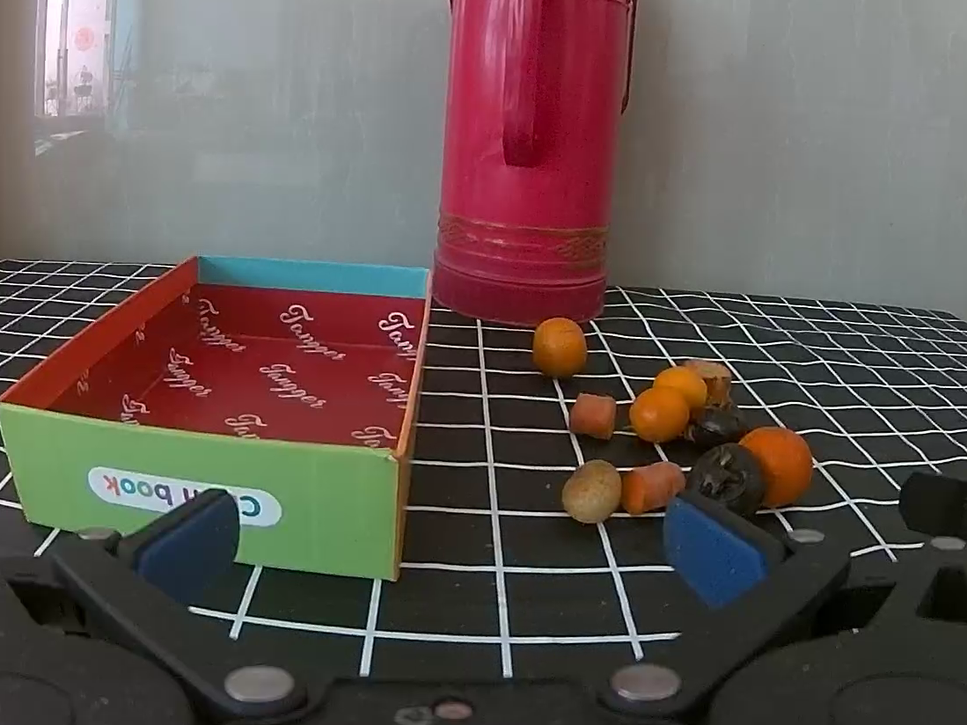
**Question:** Toward the small potato at column 595, row 488: must the tangerine at column 786, row 457 shift left or right in the frame?
(A) left
(B) right
**Answer:** (A) left

**Question:** To end up at the white grid at column 669, row 325, does the small potato at column 595, row 488 have to move farther from the camera or closer to it?
(A) closer
(B) farther
**Answer:** (B) farther

**Question:** Is the white grid at column 669, row 325 down or up from the small potato at column 595, row 488, going by the image?
(A) up
(B) down
**Answer:** (A) up

